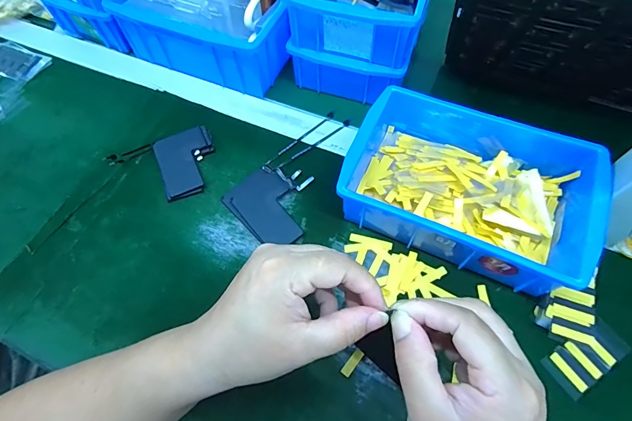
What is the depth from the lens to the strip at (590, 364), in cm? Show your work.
Edges: (550, 377), (605, 323)
True span across the view ≈ 6.1 cm
Span in the image = √((605 − 550)² + (377 − 323)²) = 77 px
Focal length ≈ 370 px
Depth = focal length × true span / span in the image = 370 × 6.1 / 77 = 29.3 cm
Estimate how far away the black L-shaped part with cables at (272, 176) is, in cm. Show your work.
Edges: (230, 212), (348, 121)
True span across the view ≈ 15.7 cm
Span in the image = √((348 − 230)² + (212 − 121)²) = 149 px
Depth = focal length × true span / span in the image = 370 × 15.7 / 149 = 39.0 cm
